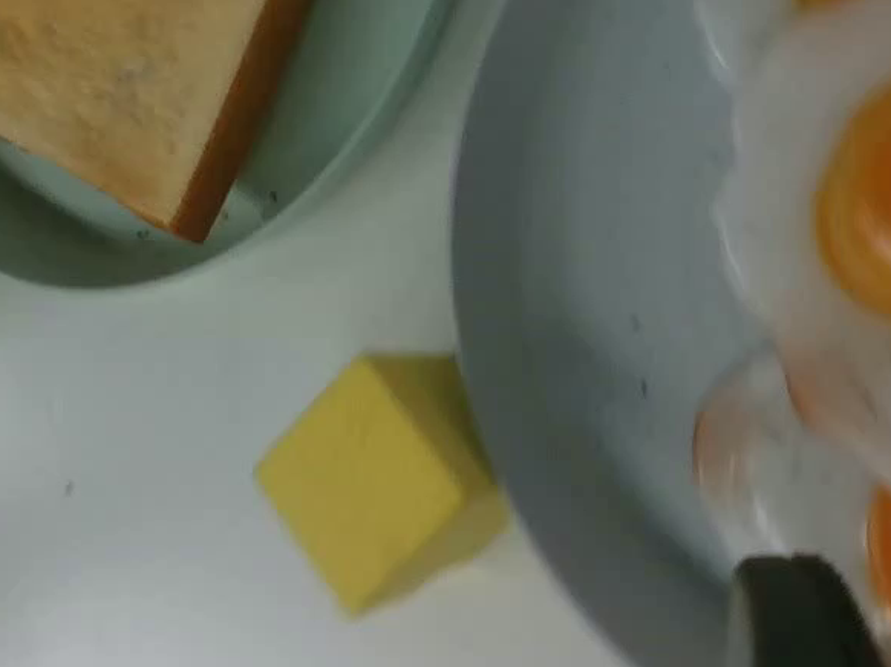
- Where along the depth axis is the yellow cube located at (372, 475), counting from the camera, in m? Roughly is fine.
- Along the camera's viewing axis, the yellow cube located at (372, 475) is 0.27 metres out.
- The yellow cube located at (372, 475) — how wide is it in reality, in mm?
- In reality, the yellow cube located at (372, 475) is 42 millimetres wide.
